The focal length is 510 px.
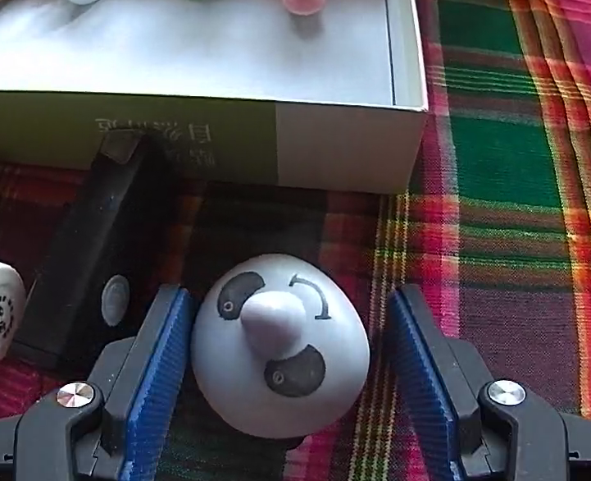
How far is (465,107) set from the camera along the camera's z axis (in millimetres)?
167

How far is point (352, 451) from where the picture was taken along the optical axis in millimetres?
113

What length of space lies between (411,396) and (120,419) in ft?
0.19

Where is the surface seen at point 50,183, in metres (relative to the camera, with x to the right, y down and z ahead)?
(-0.080, -0.017, 0.150)

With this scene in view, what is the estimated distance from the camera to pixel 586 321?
0.13 metres

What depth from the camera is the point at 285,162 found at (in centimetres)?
13.6

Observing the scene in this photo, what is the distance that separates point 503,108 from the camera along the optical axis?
0.547ft

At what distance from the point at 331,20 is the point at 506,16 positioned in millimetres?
83

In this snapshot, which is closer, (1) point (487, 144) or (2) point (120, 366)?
(2) point (120, 366)

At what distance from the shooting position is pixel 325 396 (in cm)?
10.3

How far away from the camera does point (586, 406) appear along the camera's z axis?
0.12m

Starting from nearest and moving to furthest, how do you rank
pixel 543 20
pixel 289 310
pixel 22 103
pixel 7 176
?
pixel 289 310 → pixel 22 103 → pixel 7 176 → pixel 543 20

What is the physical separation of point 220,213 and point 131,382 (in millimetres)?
69

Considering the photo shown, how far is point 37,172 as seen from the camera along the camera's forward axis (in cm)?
15.2

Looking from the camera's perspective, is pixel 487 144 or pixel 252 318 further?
pixel 487 144

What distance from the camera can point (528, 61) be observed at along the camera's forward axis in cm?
18.2

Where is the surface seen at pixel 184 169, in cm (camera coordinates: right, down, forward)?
(-3.1, -2.0, 14.0)

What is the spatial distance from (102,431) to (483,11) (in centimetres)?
21.5

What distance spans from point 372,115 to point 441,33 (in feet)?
0.32

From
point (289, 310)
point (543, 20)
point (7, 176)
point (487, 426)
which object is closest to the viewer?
point (487, 426)

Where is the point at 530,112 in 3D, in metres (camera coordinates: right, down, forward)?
(0.086, -0.044, 0.165)

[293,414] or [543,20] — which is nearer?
[293,414]

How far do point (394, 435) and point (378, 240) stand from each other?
0.05 m
